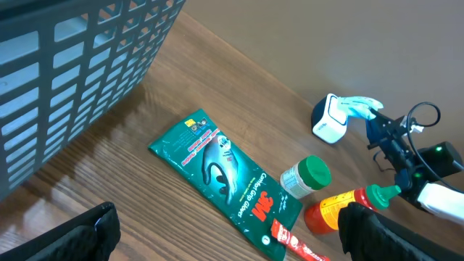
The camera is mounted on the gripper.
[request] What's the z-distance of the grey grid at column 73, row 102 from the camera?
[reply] approx. 24.2 centimetres
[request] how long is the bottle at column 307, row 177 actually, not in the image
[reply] approx. 9.5 centimetres
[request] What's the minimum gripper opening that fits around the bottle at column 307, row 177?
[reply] approx. 5.8 centimetres
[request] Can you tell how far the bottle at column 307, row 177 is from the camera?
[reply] approx. 44.4 centimetres
